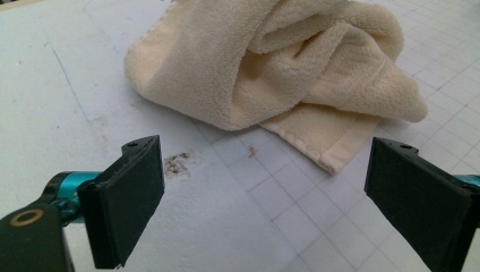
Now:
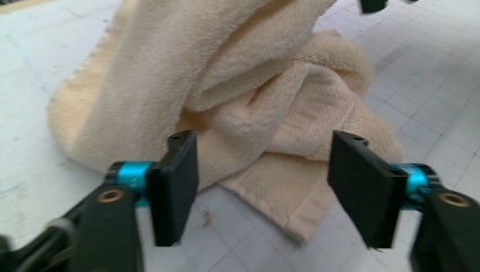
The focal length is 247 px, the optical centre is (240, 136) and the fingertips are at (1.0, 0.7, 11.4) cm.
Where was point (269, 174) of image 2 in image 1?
[305, 121]
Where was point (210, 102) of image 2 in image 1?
[267, 46]
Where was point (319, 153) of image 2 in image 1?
[351, 103]
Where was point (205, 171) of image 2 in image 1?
[255, 109]
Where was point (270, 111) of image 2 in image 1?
[314, 59]
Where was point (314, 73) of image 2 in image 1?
[351, 33]
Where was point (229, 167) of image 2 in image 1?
[274, 107]
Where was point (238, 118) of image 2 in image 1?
[287, 63]
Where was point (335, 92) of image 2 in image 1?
[369, 51]
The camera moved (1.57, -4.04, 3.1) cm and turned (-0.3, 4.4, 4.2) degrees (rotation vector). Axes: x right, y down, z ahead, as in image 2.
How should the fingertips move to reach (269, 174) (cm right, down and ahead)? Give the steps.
Same point in image 1: (305, 121)
Lens distortion: small
Corrected for the turn = (305, 121) rotated by (0.3, -4.4, -4.2) degrees = (284, 116)
Shift in y = 116 - 174 = -58 px
Pixels from centre = 116 - 136 = -20 px
Depth = (focal length · move down - pixels from centre · move ahead) / shift = (247 · (-4.04) - (-20) · 3.1) / (-58) = (-997.88 - (-62)) / (-58) = -935.88 / (-58) = 16.1 cm
Right of the camera = (x - centre x) · depth / focal length = (269 - 240) · 16.1 / 247 = 1.9 cm
Down from the camera = (y - centre y) · depth / focal length = (174 - 136) · 16.1 / 247 = 2.5 cm
From the fingertips = (right, down, depth) - fingertips = (1.9, 2.5, 16.1) - (1.0, 0.7, 11.4) = (0.9, 1.8, 4.7) cm
Between the fingers? no
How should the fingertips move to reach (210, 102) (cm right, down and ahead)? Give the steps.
Same point in image 1: (267, 46)
Lens distortion: small
Corrected for the turn = (267, 46) rotated by (0.3, -4.4, -4.2) degrees = (241, 44)
Shift in y = 44 - 102 = -58 px
Pixels from centre = 44 - 136 = -92 px
Depth = (focal length · move down - pixels from centre · move ahead) / shift = (247 · (-4.04) - (-92) · 3.1) / (-58) = (-997.88 - (-285.2)) / (-58) = -712.68 / (-58) = 12.3 cm
Right of the camera = (x - centre x) · depth / focal length = (210 - 240) · 12.3 / 247 = -1.5 cm
Down from the camera = (y - centre y) · depth / focal length = (102 - 136) · 12.3 / 247 = -1.7 cm
From the fingertips = (right, down, depth) - fingertips = (-1.5, -1.7, 12.3) - (1.0, 0.7, 11.4) = (-2.5, -2.4, 0.9) cm
Between the fingers? no
